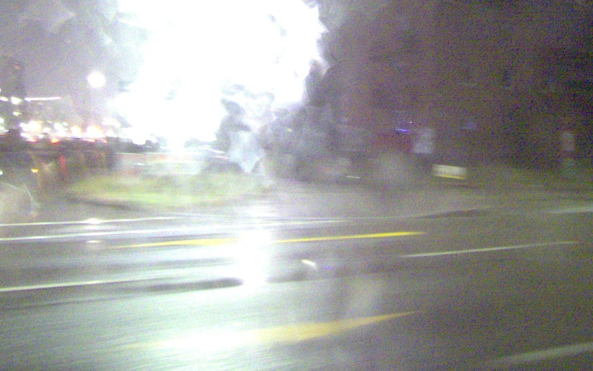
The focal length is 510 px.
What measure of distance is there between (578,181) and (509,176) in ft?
7.75

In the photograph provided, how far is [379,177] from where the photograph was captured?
19.6m

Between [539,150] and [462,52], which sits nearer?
[539,150]

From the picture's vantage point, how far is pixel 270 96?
29.5 metres

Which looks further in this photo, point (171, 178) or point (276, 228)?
point (171, 178)

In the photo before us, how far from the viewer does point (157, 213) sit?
37.3 ft

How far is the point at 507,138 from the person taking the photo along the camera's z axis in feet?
106

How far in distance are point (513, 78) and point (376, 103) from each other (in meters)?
8.96

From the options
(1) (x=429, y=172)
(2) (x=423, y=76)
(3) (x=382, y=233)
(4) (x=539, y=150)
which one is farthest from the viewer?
(2) (x=423, y=76)

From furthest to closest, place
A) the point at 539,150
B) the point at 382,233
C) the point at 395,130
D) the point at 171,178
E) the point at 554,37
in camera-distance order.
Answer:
the point at 554,37 → the point at 395,130 → the point at 539,150 → the point at 171,178 → the point at 382,233

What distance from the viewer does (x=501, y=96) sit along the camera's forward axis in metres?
31.6

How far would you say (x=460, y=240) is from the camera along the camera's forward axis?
8108 millimetres

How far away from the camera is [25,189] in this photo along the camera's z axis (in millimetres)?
16185

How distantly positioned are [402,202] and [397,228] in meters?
3.27

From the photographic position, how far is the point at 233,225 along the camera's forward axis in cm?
914

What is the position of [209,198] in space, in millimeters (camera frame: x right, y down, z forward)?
(-2126, 287, 12382)

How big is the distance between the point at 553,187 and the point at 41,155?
92.9 ft

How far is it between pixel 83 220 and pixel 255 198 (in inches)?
173

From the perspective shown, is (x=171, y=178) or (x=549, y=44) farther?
(x=549, y=44)

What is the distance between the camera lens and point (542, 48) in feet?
107

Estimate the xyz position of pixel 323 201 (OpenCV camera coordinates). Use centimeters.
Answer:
(64, 36, 1241)

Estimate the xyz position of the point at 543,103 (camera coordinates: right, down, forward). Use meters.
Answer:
(15.88, -5.09, 32.78)

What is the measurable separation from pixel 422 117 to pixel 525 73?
8.72 meters
